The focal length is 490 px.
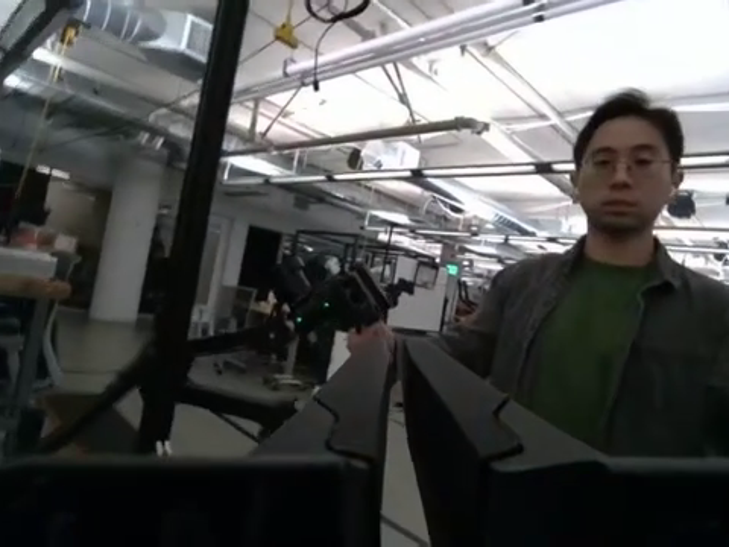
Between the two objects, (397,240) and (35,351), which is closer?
(35,351)

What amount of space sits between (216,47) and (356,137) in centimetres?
374.1

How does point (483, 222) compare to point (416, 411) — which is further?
point (483, 222)

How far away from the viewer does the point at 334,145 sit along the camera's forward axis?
4.74 m

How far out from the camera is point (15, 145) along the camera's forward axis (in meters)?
4.19

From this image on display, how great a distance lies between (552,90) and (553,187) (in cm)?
124.5

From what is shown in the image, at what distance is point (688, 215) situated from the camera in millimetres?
5007

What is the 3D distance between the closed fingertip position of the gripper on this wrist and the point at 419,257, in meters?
4.88

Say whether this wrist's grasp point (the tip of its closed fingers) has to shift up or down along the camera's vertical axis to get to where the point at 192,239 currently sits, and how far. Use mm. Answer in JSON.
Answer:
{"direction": "up", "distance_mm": 68}

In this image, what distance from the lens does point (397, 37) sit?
3137 mm

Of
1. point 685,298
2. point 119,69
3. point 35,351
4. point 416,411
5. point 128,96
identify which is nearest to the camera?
point 416,411

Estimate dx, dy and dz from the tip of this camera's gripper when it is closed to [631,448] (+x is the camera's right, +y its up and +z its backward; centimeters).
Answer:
(43.0, -26.9, -69.5)

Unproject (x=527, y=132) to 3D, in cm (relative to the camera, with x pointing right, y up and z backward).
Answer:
(150.0, 128.9, -453.3)

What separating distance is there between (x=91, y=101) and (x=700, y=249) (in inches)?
235.48

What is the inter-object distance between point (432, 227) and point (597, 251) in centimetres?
441.0

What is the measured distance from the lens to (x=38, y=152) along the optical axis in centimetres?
428.6

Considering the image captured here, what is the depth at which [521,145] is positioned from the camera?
15.067ft

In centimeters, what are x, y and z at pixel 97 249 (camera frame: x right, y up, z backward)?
(-252.7, 22.2, -461.5)

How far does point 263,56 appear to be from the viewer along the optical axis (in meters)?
3.76

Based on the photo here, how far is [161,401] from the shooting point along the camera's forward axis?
2.249ft

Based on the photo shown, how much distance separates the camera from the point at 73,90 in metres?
4.16

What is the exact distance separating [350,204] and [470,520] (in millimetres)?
5324

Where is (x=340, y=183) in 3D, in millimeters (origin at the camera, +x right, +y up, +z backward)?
(-253, 969, -5300)

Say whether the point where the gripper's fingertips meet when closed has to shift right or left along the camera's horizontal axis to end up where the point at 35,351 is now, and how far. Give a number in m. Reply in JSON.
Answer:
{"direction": "left", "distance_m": 1.420}

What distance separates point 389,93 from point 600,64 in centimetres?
159.4

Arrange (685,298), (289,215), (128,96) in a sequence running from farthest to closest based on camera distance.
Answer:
1. (289,215)
2. (128,96)
3. (685,298)

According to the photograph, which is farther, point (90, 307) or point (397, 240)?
point (397, 240)
